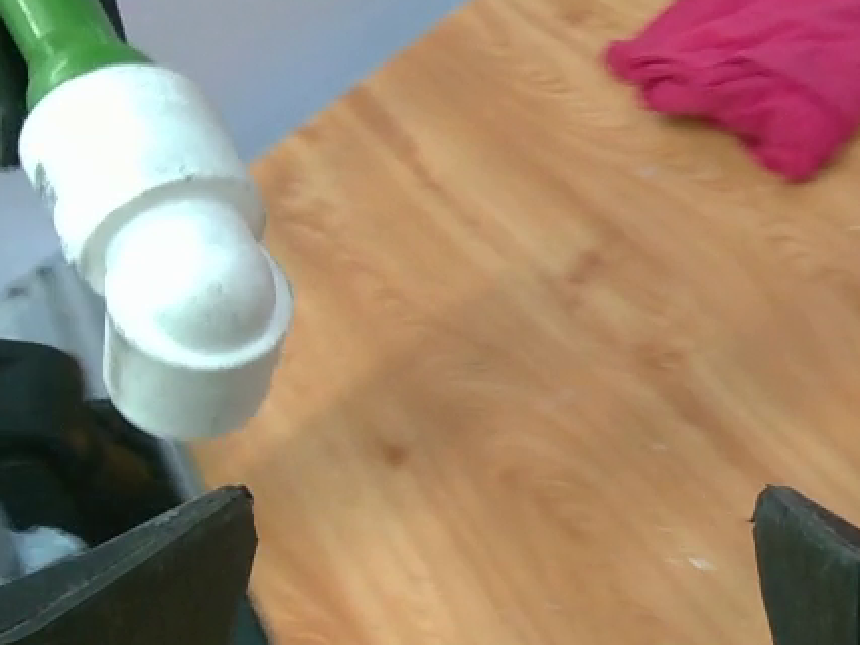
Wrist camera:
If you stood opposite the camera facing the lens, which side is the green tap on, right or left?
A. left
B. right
B
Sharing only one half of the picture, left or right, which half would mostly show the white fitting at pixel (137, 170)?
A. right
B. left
B
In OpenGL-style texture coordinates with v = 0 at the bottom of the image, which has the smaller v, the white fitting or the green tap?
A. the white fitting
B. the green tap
A
